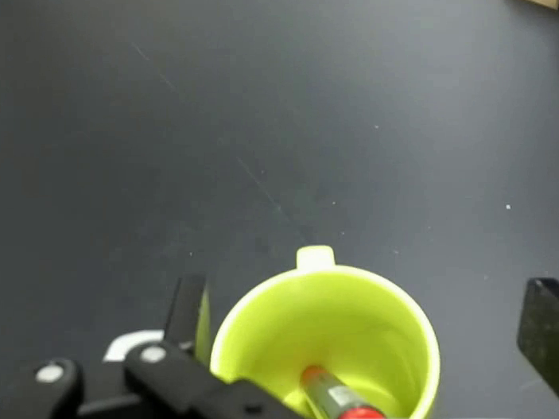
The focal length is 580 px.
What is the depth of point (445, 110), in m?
0.449
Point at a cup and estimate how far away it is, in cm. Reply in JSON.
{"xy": [319, 307], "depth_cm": 26.0}
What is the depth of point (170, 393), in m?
0.102
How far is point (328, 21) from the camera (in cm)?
56.7
